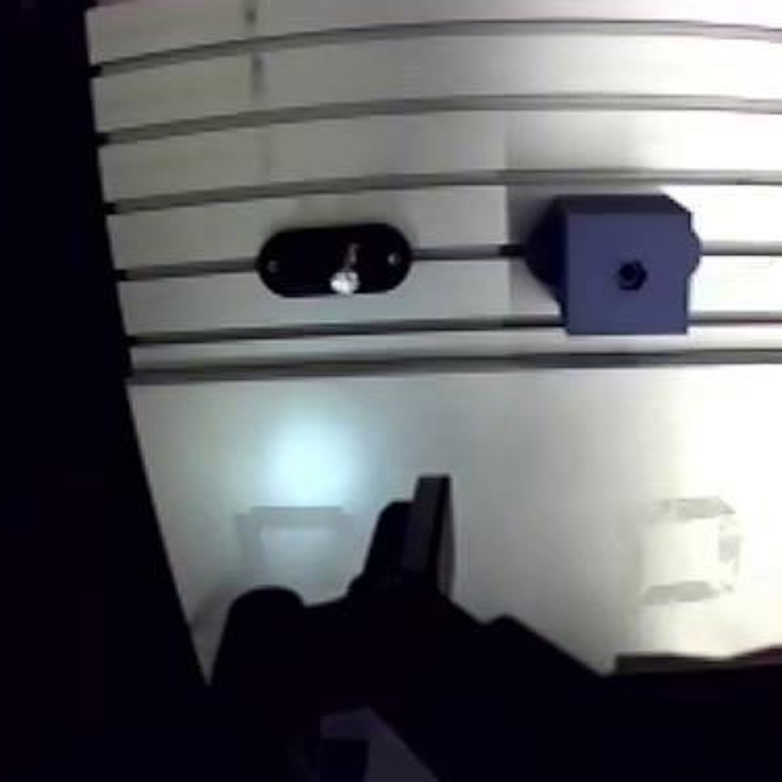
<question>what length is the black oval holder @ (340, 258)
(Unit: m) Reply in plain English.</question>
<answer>Taking its longest dimension, the black oval holder @ (340, 258) measures about 0.105 m.</answer>
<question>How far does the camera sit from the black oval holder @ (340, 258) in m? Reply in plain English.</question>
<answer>Relative to the camera, the black oval holder @ (340, 258) sits at a depth of 0.509 m.</answer>
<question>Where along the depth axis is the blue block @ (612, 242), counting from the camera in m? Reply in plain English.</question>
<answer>The camera is separated from the blue block @ (612, 242) by 0.453 m.</answer>
